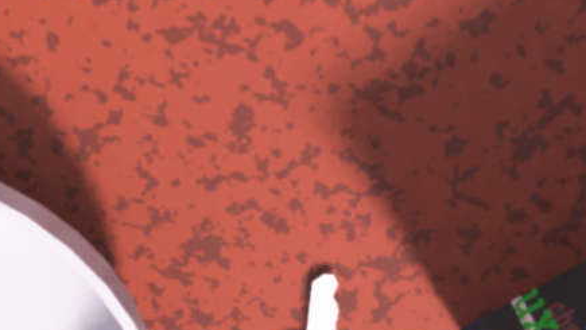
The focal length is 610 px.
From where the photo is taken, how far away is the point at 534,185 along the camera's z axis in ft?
0.564

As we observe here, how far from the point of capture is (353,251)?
18.3 centimetres

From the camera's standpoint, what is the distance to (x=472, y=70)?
16.1 cm

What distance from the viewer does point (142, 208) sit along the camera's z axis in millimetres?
180

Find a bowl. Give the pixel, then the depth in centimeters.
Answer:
(8, 302), 19.0 centimeters

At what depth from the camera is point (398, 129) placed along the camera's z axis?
168 millimetres

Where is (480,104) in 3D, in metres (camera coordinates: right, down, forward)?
(0.051, -0.017, 0.164)

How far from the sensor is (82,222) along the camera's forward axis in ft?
0.601

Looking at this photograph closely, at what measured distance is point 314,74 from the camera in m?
0.163

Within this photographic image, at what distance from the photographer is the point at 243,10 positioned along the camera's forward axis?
0.158 metres

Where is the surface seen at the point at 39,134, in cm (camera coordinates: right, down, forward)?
(-7.0, -0.8, 17.3)
